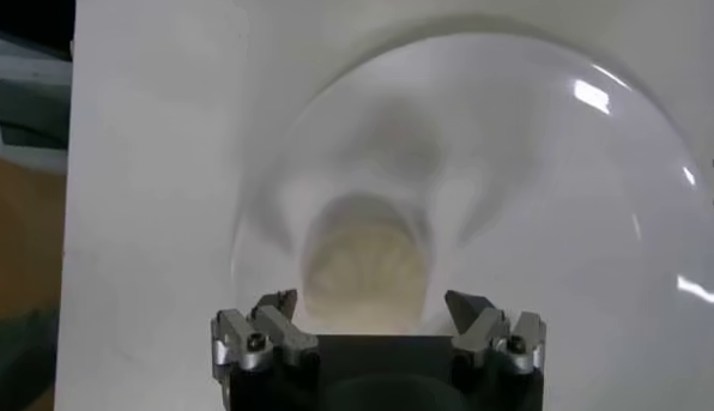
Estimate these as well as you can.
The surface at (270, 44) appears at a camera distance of 263 millimetres.
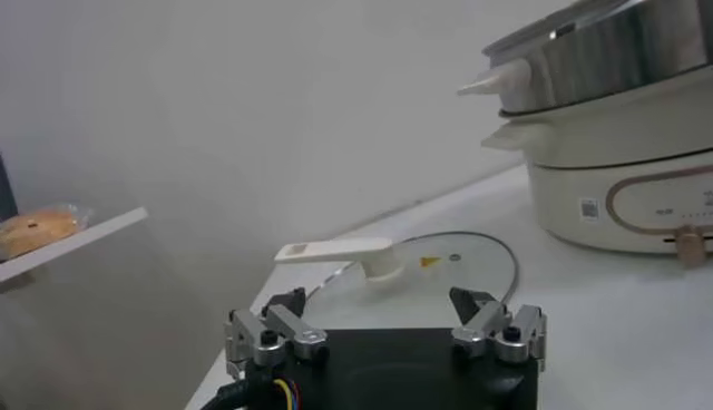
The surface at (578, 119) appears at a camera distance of 298 millimetres.
